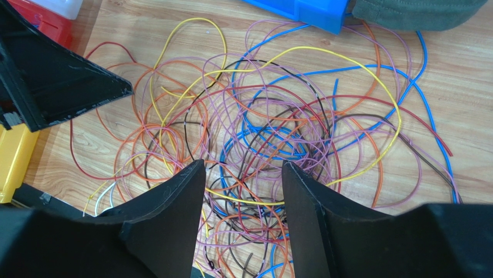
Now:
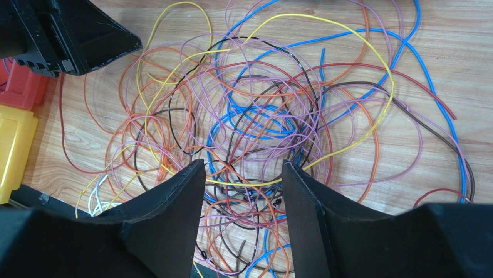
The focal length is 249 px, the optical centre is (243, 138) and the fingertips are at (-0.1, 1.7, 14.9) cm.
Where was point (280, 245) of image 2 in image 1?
[287, 261]
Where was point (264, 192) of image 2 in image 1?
[274, 210]
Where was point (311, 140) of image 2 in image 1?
[321, 165]
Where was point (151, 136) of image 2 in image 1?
[164, 146]
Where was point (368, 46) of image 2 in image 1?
[378, 82]
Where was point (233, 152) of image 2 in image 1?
[246, 169]
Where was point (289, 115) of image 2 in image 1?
[302, 140]
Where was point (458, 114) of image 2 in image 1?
[454, 151]
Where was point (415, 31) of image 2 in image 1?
[422, 73]
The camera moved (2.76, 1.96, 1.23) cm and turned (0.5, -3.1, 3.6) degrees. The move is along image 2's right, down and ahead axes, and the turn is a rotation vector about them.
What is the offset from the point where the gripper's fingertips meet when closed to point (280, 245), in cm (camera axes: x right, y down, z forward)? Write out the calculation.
Match in image 1: (287, 261)
Lens distortion: small
Corrected for the turn = (287, 261) rotated by (-0.5, 3.1, -3.6) degrees = (309, 262)
Parallax in x = 309 - 280 = 29 px
Pixels from centre = 309 - 243 = 66 px
Depth = (focal length * move right - pixels from centre * move ahead) / parallax = (249 * 2.76 - 66 * 1.23) / 29 = (687.24 - 81.18) / 29 = 606.06 / 29 = 20.9 cm
Right of the camera = (x - centre x) * depth / focal length = (280 - 243) * 20.9 / 249 = 3.1 cm
Down from the camera = (y - centre y) * depth / focal length = (245 - 138) * 20.9 / 249 = 9.0 cm
From the fingertips = (right, down, depth) - fingertips = (3.1, 9.0, 20.9) - (-0.1, 1.7, 14.9) = (3.2, 7.3, 6.0) cm
Between the fingers? no
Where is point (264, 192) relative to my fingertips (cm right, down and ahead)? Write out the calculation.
Match in image 1: (274, 210)
Lens distortion: small
Corrected for the turn = (274, 210) rotated by (-0.5, 3.1, -3.6) degrees = (292, 210)
Parallax in x = 292 - 264 = 28 px
Pixels from centre = 292 - 243 = 49 px
Depth = (focal length * move right - pixels from centre * move ahead) / parallax = (249 * 2.76 - 49 * 1.23) / 28 = (687.24 - 60.27) / 28 = 626.97 / 28 = 22.4 cm
Right of the camera = (x - centre x) * depth / focal length = (264 - 243) * 22.4 / 249 = 1.9 cm
Down from the camera = (y - centre y) * depth / focal length = (192 - 138) * 22.4 / 249 = 4.9 cm
From the fingertips = (right, down, depth) - fingertips = (1.9, 4.9, 22.4) - (-0.1, 1.7, 14.9) = (2.0, 3.2, 7.5) cm
Between the fingers? no
